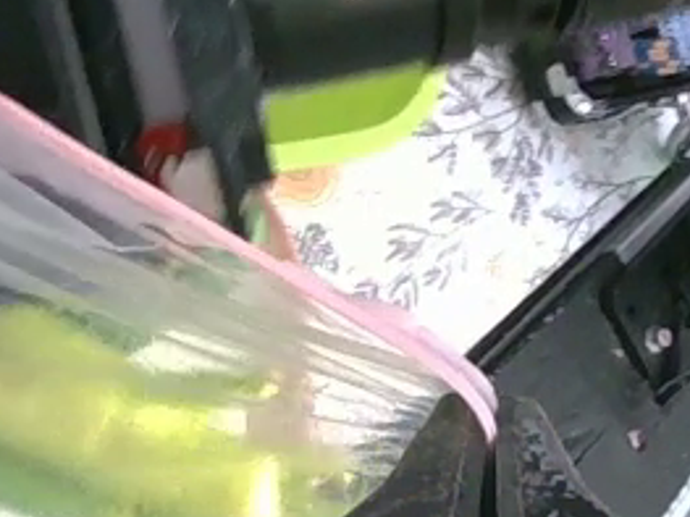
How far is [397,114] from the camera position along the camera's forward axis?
0.39 m

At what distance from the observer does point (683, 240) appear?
1.919 feet

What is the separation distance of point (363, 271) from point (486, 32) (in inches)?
11.03

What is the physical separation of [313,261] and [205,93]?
0.955ft

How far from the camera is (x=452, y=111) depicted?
20.52 inches

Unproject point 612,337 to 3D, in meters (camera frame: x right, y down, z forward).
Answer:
(0.134, 0.039, 0.547)

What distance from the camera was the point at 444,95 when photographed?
521mm

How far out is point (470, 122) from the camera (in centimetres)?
52.7

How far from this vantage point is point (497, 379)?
1.630ft

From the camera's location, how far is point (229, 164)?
16.6 centimetres

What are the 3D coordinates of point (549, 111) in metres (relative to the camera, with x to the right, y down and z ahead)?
(0.101, -0.072, 0.545)

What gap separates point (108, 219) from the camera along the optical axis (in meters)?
0.17

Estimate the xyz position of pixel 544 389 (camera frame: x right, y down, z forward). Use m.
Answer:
(0.093, 0.060, 0.511)

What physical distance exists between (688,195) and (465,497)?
0.53 metres

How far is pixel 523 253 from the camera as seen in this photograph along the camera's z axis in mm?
530
